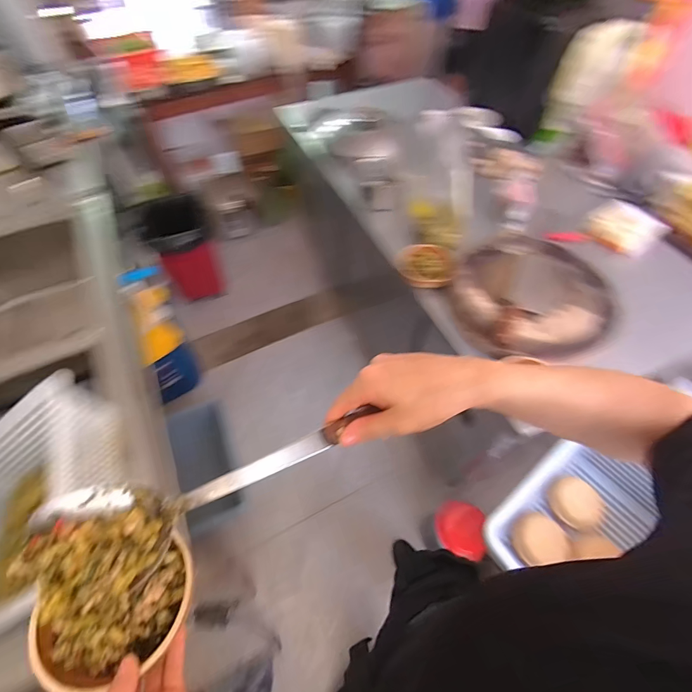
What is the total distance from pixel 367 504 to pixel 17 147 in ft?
5.74

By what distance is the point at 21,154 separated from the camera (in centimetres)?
113.2

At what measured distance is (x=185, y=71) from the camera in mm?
1693

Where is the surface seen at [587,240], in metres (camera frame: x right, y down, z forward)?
(0.591, -0.258, 0.864)

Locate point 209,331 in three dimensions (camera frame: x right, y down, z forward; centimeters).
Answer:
(-67.2, -7.3, 174.1)

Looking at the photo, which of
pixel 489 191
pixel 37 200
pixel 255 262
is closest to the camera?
pixel 489 191

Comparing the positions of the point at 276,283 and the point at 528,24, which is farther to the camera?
the point at 276,283

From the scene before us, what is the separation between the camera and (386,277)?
1.42m

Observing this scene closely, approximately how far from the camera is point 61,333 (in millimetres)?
1211

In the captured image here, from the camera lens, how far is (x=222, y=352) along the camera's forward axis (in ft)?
5.43

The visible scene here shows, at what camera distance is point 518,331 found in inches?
28.02

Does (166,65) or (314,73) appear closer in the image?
(166,65)

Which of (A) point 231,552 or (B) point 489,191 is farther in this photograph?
(A) point 231,552

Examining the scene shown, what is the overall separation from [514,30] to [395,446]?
1.49 metres

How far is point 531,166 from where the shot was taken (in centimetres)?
103.3

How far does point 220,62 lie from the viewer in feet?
5.54

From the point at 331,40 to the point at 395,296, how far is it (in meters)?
1.36

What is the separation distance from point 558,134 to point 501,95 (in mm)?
245

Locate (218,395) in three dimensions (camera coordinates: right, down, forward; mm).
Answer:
(-574, 222, 1599)

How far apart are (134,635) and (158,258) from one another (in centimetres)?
157.5

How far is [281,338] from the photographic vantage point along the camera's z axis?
168.6 cm

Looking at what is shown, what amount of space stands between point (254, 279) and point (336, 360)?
0.58 metres

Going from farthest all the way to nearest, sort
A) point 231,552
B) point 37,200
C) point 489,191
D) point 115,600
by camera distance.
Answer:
point 231,552, point 37,200, point 489,191, point 115,600
